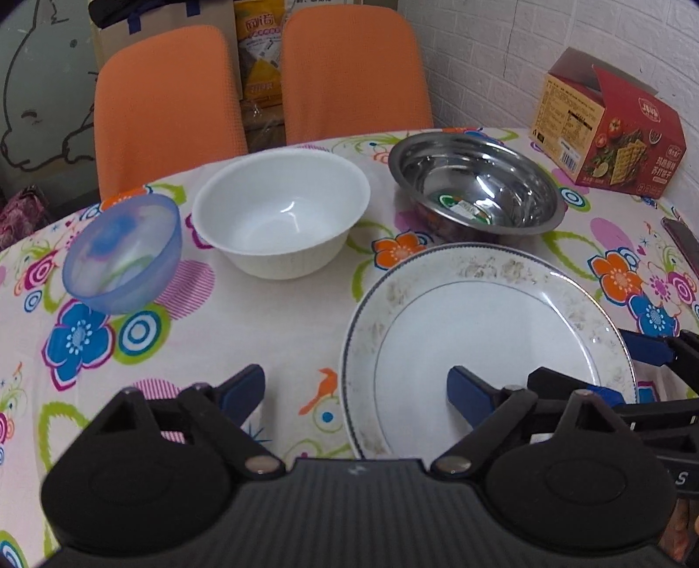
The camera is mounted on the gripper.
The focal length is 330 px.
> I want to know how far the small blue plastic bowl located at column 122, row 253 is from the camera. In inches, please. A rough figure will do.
~8 in.
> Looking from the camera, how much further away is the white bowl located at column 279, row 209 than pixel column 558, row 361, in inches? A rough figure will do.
~3 in.
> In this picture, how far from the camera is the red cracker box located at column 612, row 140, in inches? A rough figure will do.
~10 in.
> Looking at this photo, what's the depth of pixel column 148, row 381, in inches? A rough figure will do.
~6 in.
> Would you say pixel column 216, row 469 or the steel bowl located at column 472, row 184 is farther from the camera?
The steel bowl located at column 472, row 184.
